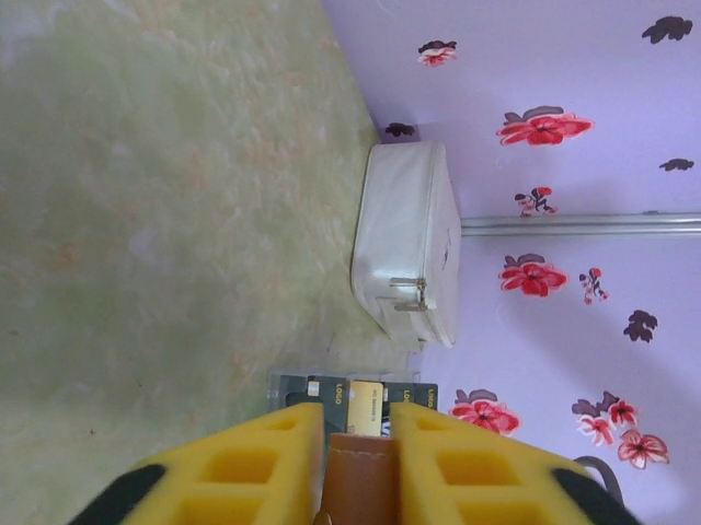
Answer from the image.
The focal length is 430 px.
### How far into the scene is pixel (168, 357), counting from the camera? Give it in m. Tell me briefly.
The distance between the lens and pixel (168, 357) is 0.23 m.

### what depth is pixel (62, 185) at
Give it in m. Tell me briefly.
Pixel (62, 185) sits 0.18 m from the camera.

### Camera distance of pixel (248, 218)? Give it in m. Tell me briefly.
The distance from the camera to pixel (248, 218) is 0.31 m.

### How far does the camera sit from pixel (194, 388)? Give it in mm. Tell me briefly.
In camera coordinates, pixel (194, 388) has a depth of 254 mm.

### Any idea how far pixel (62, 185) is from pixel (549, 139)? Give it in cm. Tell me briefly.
A string stretched from pixel (62, 185) to pixel (549, 139) would measure 61 cm.

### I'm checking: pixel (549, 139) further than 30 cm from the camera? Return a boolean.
true

